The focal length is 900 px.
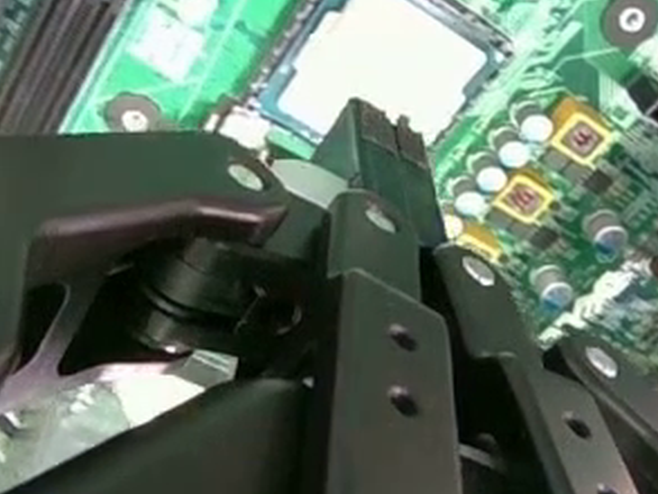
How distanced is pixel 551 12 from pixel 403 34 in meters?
0.031

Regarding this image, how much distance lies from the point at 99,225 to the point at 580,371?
0.068m

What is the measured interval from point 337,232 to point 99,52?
0.088 metres

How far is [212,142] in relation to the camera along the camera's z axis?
122 millimetres

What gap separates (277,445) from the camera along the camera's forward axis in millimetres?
83

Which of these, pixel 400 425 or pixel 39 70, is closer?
pixel 400 425

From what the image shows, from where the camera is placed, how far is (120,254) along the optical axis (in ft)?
0.341

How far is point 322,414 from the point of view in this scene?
82mm

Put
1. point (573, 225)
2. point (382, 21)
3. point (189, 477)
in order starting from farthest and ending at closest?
1. point (573, 225)
2. point (382, 21)
3. point (189, 477)

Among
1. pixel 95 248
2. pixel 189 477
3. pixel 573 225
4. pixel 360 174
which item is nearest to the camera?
pixel 189 477

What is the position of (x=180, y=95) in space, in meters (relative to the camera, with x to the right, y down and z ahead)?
(-0.031, -0.032, 0.191)

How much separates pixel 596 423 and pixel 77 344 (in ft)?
0.208

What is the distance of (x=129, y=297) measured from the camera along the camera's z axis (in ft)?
0.374

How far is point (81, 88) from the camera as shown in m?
0.189

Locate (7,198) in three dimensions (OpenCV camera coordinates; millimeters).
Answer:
(-32, -5, 90)

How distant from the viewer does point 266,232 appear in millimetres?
118

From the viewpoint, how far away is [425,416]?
87 mm

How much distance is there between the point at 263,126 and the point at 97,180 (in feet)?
0.317

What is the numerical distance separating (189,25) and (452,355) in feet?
0.330

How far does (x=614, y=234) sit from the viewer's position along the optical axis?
209mm

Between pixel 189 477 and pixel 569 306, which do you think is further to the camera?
pixel 569 306

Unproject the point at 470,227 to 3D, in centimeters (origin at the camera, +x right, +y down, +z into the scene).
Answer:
(3.3, -0.4, 21.0)
